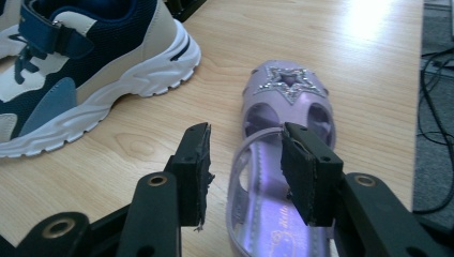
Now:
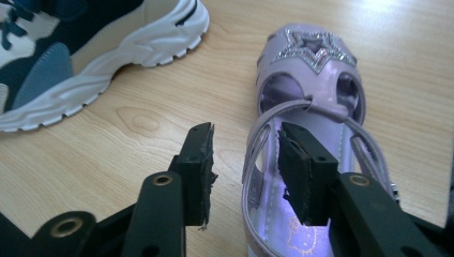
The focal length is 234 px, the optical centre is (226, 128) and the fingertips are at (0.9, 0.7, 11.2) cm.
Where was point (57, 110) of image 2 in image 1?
[59, 137]
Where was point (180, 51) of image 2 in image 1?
[174, 83]
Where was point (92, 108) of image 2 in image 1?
[92, 135]
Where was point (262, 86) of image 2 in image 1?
[247, 114]
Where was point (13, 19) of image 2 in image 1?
[27, 58]
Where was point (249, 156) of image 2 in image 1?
[234, 173]
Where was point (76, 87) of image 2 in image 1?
[79, 115]
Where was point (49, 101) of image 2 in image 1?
[53, 128]
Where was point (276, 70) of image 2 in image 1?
[258, 101]
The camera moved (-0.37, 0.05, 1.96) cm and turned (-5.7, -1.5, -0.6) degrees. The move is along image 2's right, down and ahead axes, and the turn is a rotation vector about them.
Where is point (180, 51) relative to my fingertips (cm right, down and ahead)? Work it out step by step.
Same point in image 1: (174, 83)
Lens distortion: small
Without the rotation = (174, 83) rotated by (5.7, 1.5, 0.6) degrees = (180, 58)
Parallax in y = 58 - 51 = 7 px, too small to triangulate
Depth ≈ 21.4 cm
Right of the camera = (x - centre x) × depth / focal length = (180 - 226) × 21.4 / 234 = -4.2 cm
Down from the camera = (y - centre y) × depth / focal length = (51 - 128) × 21.4 / 234 = -7.0 cm
Offset = (right, down, depth) - fingertips = (-4.2, -7.0, 21.4) - (0.9, 0.7, 11.2) = (-5.1, -7.7, 10.2) cm
If I closed now, would that point be between the fingertips? no
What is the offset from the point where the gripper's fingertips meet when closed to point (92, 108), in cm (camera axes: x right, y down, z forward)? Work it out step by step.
Same point in image 1: (92, 135)
Lens distortion: small
Without the rotation = (92, 135) rotated by (5.7, 1.5, 0.6) degrees = (100, 110)
Parallax in x = 100 - 92 = 8 px, too small to triangulate
Depth ≈ 20.2 cm
Right of the camera = (x - centre x) × depth / focal length = (92 - 226) × 20.2 / 234 = -11.6 cm
Down from the camera = (y - centre y) × depth / focal length = (108 - 128) × 20.2 / 234 = -1.7 cm
Offset = (right, down, depth) - fingertips = (-11.6, -1.7, 20.2) - (0.9, 0.7, 11.2) = (-12.5, -2.4, 9.0) cm
If I closed now, would that point be between the fingertips? no
